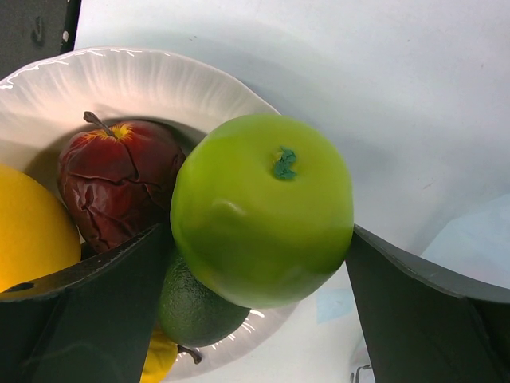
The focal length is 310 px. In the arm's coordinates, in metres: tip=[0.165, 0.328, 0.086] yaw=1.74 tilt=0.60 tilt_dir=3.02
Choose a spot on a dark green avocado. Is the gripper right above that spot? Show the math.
Dark green avocado: at (196, 306)
Where the gripper would land: (256, 229)
Gap right in the image ≈ -0.031 m
Gap up in the image ≈ -0.037 m
Image right, in the arm's axes = (cos(yaw), sin(yaw)) = (cos(1.74), sin(1.74)) = (-0.168, 0.986)
Image up, in the arm's axes = (-sin(yaw), cos(yaw)) = (-0.986, -0.168)
Move = gap right × image right + gap up × image up = -0.031 × (-0.168, 0.986) + (-0.037) × (-0.986, -0.168) = (0.042, -0.024) m
Target = tip + move = (0.165, 0.328) + (0.042, -0.024) = (0.207, 0.304) m
Distance to move = √(0.042² + (-0.024)²) = 0.048 m
Lined up (within 0.02 m)? 0.048 ≥ 0.02, so no
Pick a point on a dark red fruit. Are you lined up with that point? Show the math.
Dark red fruit: at (119, 187)
Where the gripper would land: (256, 229)
Gap right in the image ≈ -0.058 m
Gap up in the image ≈ 0.025 m
Image right, in the arm's axes = (cos(yaw), sin(yaw)) = (cos(1.74), sin(1.74)) = (-0.168, 0.986)
Image up, in the arm's axes = (-sin(yaw), cos(yaw)) = (-0.986, -0.168)
Move = gap right × image right + gap up × image up = -0.058 × (-0.168, 0.986) + 0.025 × (-0.986, -0.168) = (-0.015, -0.061) m
Target = tip + move = (0.165, 0.328) + (-0.015, -0.061) = (0.150, 0.267) m
Distance to move = √((-0.015)² + (-0.061)²) = 0.063 m
Lined up (within 0.02 m)? 0.063 ≥ 0.02, so no
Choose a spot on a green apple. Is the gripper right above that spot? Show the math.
Green apple: at (264, 207)
Where the gripper would land: (256, 229)
Gap right in the image ≈ -0.004 m
Gap up in the image ≈ 0.025 m
Image right, in the arm's axes = (cos(yaw), sin(yaw)) = (cos(1.74), sin(1.74)) = (-0.168, 0.986)
Image up, in the arm's axes = (-sin(yaw), cos(yaw)) = (-0.986, -0.168)
Move = gap right × image right + gap up × image up = -0.004 × (-0.168, 0.986) + 0.025 × (-0.986, -0.168) = (-0.024, -0.008) m
Target = tip + move = (0.165, 0.328) + (-0.024, -0.008) = (0.141, 0.320) m
Distance to move = √((-0.024)² + (-0.008)²) = 0.025 m
Lined up (within 0.02 m)? 0.025 ≥ 0.02, so no
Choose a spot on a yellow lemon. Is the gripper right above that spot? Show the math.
Yellow lemon: at (28, 231)
Where the gripper would land: (256, 229)
Gap right in the image ≈ -0.093 m
Gap up in the image ≈ 0.011 m
Image right, in the arm's axes = (cos(yaw), sin(yaw)) = (cos(1.74), sin(1.74)) = (-0.168, 0.986)
Image up, in the arm's axes = (-sin(yaw), cos(yaw)) = (-0.986, -0.168)
Move = gap right × image right + gap up × image up = -0.093 × (-0.168, 0.986) + 0.011 × (-0.986, -0.168) = (0.005, -0.094) m
Target = tip + move = (0.165, 0.328) + (0.005, -0.094) = (0.170, 0.234) m
Distance to move = √(0.005² + (-0.094)²) = 0.094 m
Lined up (within 0.02 m)? 0.094 ≥ 0.02, so no
